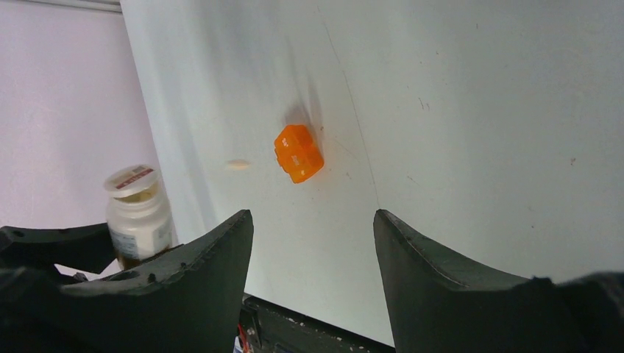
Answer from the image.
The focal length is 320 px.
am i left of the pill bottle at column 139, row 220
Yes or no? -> no
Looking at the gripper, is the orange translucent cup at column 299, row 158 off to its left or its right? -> Left!
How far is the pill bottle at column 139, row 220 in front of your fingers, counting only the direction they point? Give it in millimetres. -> The pill bottle at column 139, row 220: 53 mm.
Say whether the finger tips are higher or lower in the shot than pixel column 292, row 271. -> The finger tips are higher in the shot.
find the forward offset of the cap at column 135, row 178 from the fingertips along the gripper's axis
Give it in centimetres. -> Approx. 7.7 cm.
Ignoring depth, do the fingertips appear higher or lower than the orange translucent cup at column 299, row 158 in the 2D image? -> The fingertips are lower in the 2D image.
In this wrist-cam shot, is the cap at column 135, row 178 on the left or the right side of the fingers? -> That's left.
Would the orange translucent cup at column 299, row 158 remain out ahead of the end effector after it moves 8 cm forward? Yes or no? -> yes
